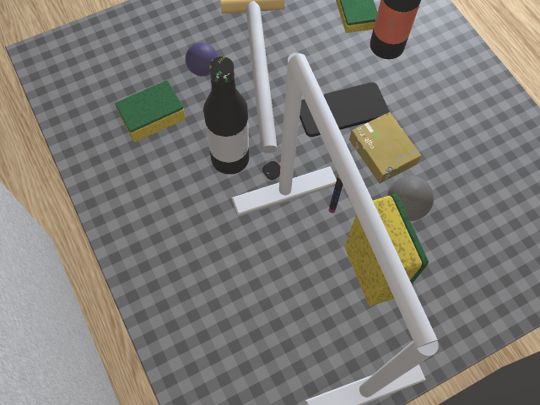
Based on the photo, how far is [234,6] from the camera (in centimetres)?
103.4

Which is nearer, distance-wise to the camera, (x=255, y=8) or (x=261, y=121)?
(x=261, y=121)

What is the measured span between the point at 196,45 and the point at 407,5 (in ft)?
1.092

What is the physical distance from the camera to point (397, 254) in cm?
54.2

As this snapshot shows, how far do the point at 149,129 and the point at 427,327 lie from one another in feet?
1.912

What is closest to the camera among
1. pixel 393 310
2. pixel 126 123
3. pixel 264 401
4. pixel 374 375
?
pixel 374 375

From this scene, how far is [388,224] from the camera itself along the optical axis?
55.4cm

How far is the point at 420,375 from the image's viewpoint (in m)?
0.796

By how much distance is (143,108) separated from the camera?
0.929 m

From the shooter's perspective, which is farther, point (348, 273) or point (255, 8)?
point (255, 8)

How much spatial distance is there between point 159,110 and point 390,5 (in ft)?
1.269

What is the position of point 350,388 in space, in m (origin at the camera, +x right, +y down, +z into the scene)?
(0.106, 0.244, 0.788)

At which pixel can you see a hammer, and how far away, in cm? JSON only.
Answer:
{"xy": [258, 63], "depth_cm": 98.1}

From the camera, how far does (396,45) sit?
986mm

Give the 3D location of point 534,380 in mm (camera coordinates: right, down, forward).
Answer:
(362, 244, 821)

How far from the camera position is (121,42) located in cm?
102.5

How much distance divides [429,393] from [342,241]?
82.8 centimetres

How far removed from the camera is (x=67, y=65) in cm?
100.4
